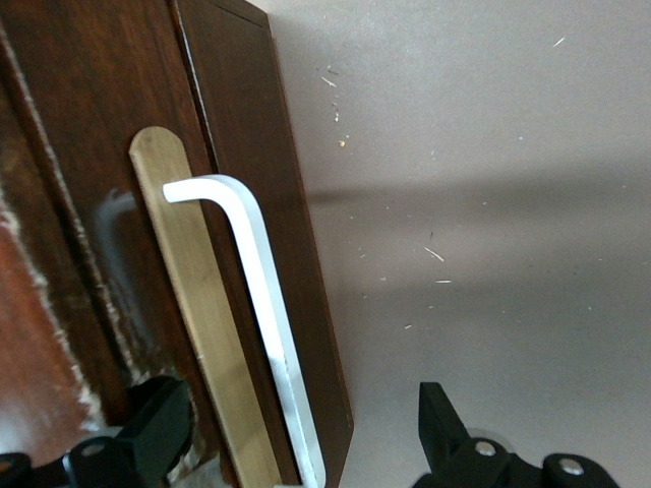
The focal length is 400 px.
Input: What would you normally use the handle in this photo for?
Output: Gripping and pulling
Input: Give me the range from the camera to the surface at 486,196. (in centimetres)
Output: About 26.4 cm.
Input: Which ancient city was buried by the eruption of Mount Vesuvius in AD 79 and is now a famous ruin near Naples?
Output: Pompeii
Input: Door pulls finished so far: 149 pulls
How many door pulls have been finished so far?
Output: 149 pulls
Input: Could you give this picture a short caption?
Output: Pale handle on worn dark wood
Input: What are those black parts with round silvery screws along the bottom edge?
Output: The robot's gripper fingers
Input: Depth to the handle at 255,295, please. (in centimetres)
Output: About 15.4 cm.
